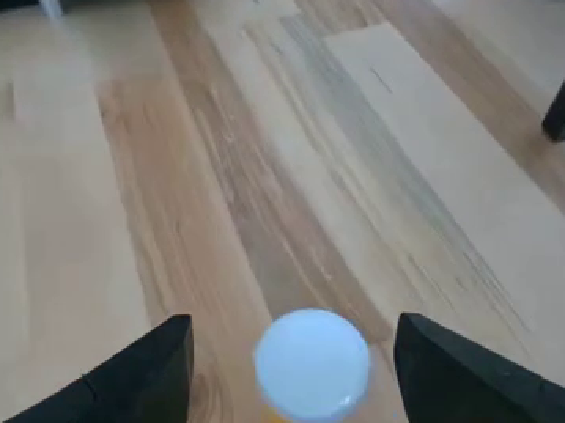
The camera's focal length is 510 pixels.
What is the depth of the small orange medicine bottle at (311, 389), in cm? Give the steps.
Actual size: about 2.3 cm
Edge pixels: (260, 389), (367, 389)
Apparent size = 367 - 260 = 107 px
Depth = focal length * actual size / apparent size = 510 * 2.3 / 107 = 11.0 cm
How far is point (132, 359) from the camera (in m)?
0.081
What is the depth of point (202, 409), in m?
0.170
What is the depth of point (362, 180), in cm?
22.8
